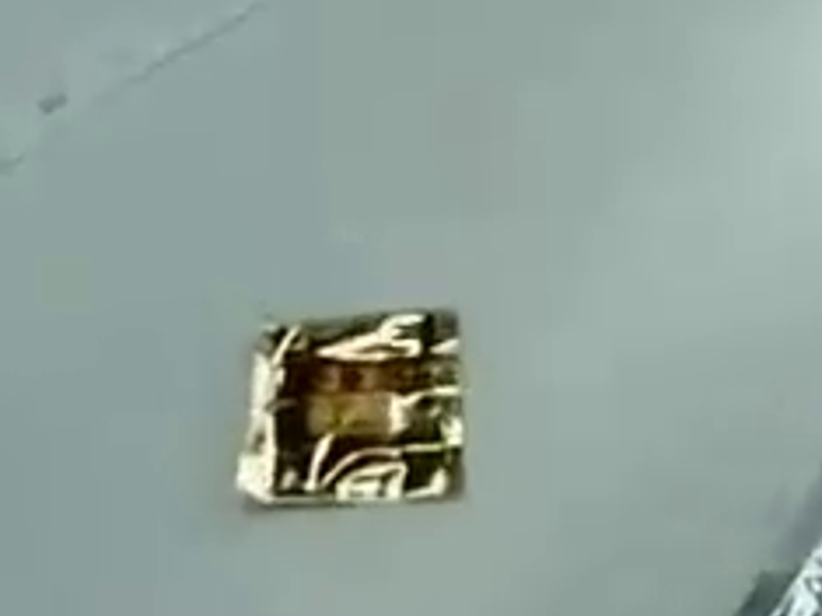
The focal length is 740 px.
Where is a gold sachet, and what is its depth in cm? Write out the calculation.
Position in the image: (358, 407)
Opposite edges: (250, 407), (463, 407)
Span in pixels = 463 - 250 = 213 px
Real span: about 6.5 cm
Distance = focal length * real span / span in pixels = 740 * 6.5 / 213 = 22.6 cm
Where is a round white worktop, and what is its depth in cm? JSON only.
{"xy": [540, 33], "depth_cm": 31.6}
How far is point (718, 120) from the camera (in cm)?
28.8
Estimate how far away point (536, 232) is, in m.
0.25
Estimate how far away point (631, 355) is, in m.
0.23
